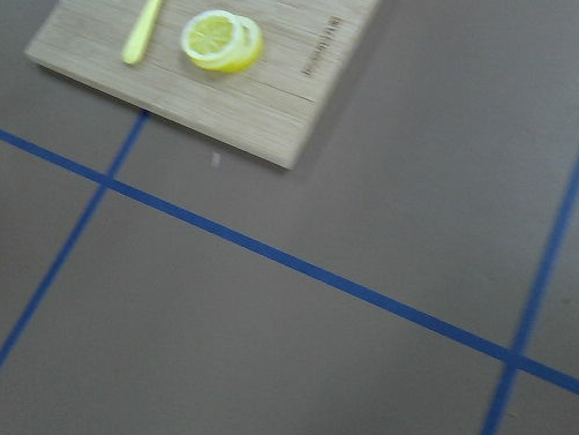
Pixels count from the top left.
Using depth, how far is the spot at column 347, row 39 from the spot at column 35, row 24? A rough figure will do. 0.37 meters.
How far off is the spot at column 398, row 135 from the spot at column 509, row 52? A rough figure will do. 0.13 meters.
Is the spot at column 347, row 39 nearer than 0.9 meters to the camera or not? Yes.
